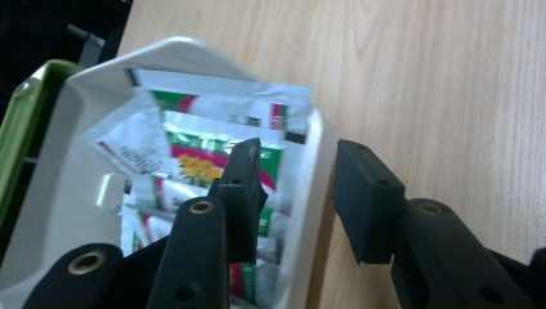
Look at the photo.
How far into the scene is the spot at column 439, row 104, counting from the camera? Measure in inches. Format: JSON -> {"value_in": 5.7}
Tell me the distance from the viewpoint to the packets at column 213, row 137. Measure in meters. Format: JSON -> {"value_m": 0.136}
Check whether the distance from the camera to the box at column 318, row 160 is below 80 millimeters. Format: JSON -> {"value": false}
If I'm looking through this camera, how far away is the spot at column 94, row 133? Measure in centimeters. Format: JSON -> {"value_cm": 17.5}
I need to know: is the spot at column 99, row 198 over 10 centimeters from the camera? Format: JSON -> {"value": true}
